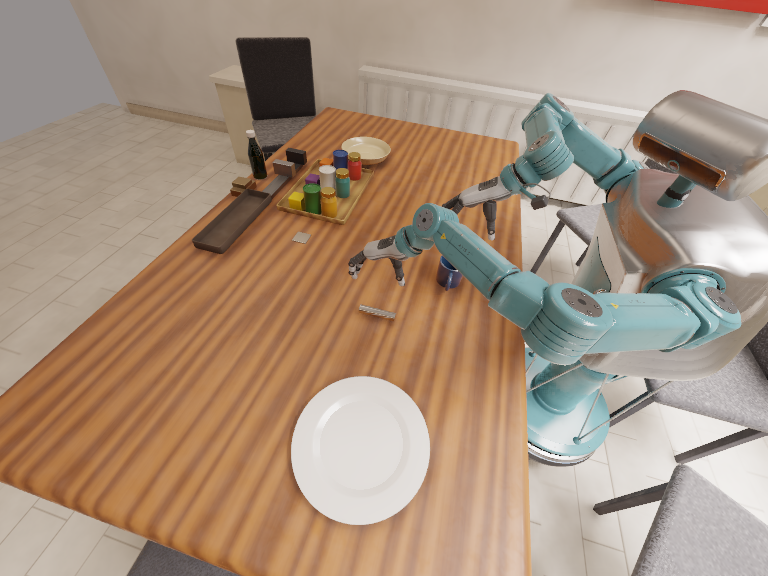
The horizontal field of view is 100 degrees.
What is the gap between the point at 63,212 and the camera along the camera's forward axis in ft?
7.28

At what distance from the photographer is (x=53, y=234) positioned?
2069 millimetres

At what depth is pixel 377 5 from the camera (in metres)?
2.19

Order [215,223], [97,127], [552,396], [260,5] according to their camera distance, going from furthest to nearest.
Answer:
[97,127] → [260,5] → [552,396] → [215,223]

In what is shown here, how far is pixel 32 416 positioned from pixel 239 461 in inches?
17.34

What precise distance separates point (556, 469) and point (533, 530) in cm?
26.5

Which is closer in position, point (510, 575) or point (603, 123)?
point (510, 575)

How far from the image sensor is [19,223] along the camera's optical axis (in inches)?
83.25

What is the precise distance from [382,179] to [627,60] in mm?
1971

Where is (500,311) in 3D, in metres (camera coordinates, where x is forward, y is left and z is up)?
(0.494, -0.179, -0.036)

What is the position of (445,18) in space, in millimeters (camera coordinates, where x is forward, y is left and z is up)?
(2148, -410, 1795)

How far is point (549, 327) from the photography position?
441 mm

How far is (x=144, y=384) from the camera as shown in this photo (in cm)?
71.6

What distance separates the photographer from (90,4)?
8.802 feet

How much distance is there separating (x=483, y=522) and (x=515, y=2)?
2695 mm

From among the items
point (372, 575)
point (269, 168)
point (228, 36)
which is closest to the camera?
point (372, 575)

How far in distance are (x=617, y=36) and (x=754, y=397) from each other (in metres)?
2.13

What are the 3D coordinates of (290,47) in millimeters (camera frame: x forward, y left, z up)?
(2057, 596, 1534)

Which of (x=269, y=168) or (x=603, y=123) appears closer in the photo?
(x=269, y=168)

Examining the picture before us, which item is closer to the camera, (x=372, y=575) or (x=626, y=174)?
(x=372, y=575)

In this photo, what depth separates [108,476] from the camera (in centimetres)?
59.7

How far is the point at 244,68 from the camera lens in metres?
2.04

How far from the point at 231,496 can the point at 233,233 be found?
0.73 m
